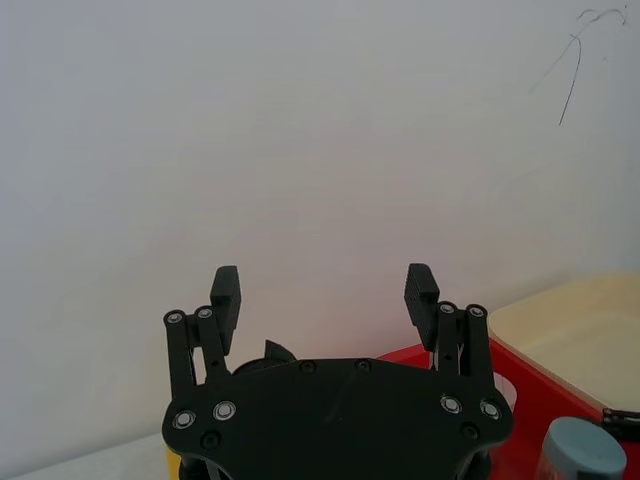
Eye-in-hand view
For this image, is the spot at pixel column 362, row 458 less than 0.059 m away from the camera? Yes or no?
no

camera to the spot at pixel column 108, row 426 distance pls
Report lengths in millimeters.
~388 mm

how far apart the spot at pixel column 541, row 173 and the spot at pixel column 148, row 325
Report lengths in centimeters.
~50.9 cm

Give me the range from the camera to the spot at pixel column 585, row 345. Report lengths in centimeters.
~59.3 cm

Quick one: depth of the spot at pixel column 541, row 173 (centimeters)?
~51.9 cm

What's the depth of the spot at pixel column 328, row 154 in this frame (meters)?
~0.385 m

